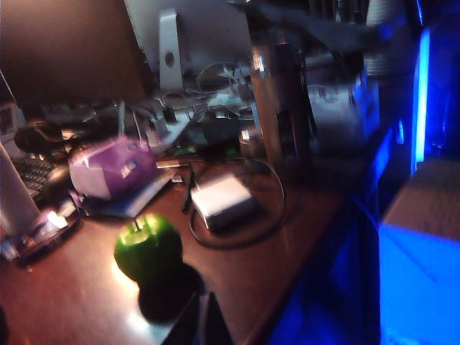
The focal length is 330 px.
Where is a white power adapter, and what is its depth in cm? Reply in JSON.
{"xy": [223, 200], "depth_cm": 49.0}
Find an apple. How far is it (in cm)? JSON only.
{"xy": [147, 254], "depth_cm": 36.8}
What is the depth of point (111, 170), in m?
0.592
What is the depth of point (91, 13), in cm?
73.4
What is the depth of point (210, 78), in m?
1.346
